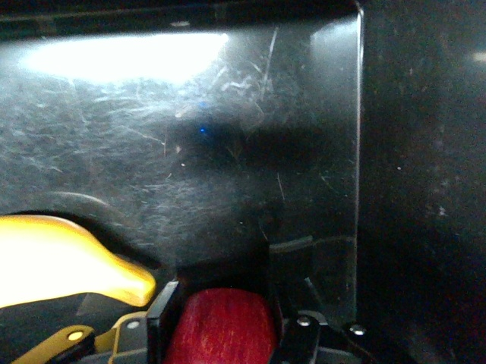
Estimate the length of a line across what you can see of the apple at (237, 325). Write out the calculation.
True size ≈ 4.2 cm
Edges: (177, 325), (273, 325)
Size in pixels = 273 - 177 = 96 px
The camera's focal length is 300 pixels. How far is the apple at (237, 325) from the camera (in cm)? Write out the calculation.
Distance from the camera = focal length · true size / size in pixels = 300 · 4.2 / 96 = 13.1 cm
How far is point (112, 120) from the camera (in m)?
0.14
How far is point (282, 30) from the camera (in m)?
0.14
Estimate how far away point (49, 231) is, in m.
0.13
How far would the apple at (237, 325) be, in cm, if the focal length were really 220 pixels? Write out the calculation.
Distance from the camera = focal length · true size / size in pixels = 220 · 4.2 / 96 = 9.6 cm
